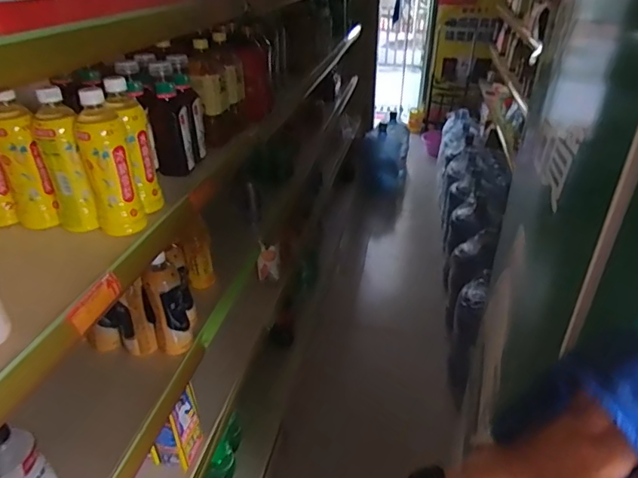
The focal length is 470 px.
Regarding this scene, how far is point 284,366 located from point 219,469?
0.523m

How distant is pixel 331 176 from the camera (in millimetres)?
2384

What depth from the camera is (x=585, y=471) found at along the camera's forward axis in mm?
267

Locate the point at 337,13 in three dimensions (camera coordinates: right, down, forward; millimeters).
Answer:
(95, -1165, 2427)

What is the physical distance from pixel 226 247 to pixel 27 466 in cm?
82.6

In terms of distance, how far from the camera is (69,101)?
2.178 ft

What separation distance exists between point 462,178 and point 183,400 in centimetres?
221.3

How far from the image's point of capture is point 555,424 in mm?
290

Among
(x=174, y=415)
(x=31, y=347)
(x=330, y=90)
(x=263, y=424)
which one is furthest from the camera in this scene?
(x=330, y=90)

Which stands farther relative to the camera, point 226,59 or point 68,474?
point 226,59

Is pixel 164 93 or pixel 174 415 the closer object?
pixel 164 93

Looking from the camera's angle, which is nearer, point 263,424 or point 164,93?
point 164,93

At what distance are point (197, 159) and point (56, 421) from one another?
523 millimetres

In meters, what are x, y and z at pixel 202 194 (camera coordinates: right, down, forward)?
(-0.231, -0.089, 0.934)

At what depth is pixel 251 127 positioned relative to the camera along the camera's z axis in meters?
1.158

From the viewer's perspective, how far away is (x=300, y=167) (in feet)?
5.747

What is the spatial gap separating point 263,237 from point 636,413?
1.277m

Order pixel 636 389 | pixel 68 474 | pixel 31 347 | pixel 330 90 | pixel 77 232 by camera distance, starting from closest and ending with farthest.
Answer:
pixel 636 389 → pixel 31 347 → pixel 68 474 → pixel 77 232 → pixel 330 90

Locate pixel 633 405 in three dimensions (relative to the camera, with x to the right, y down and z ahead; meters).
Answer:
(0.153, 0.081, 0.229)

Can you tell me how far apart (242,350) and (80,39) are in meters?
0.983

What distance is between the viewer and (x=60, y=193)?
0.715 meters

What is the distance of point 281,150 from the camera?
1.534 meters

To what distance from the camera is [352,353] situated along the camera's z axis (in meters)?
2.610
